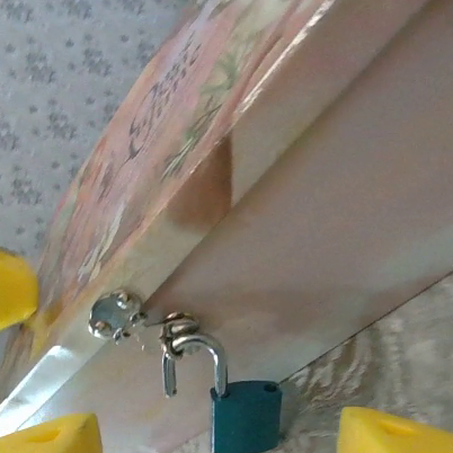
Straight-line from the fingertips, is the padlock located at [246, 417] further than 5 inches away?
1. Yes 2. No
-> 2
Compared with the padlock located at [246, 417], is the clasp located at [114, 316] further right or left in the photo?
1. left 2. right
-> 1
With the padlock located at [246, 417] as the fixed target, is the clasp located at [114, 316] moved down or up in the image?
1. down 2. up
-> 1
